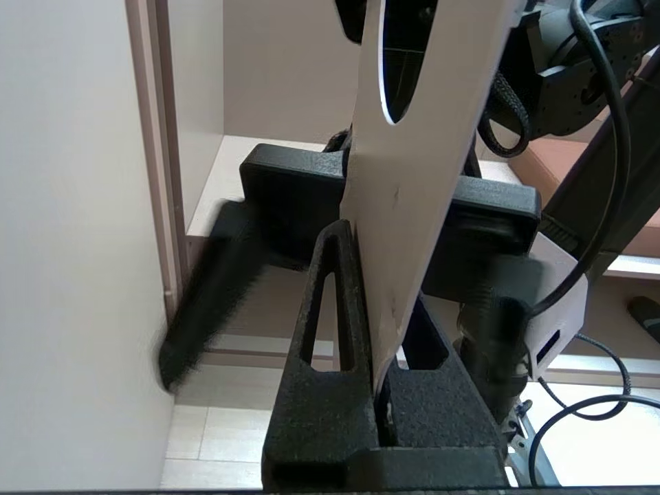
Distance of pixel column 261, row 348 from camera < 200 cm? Return a boolean.

True

Is pixel column 588, row 172 set back farther from the camera than pixel column 194, row 441? Return a boolean.

False

I'm trying to figure out if pixel column 243, row 327 or pixel column 205, row 424 is closer to the camera. Which?

Pixel column 205, row 424

How far back from the lens is pixel column 249, row 381?

115.1 cm

how far away is pixel column 236, row 400 from the camera in this shot

110.1 cm

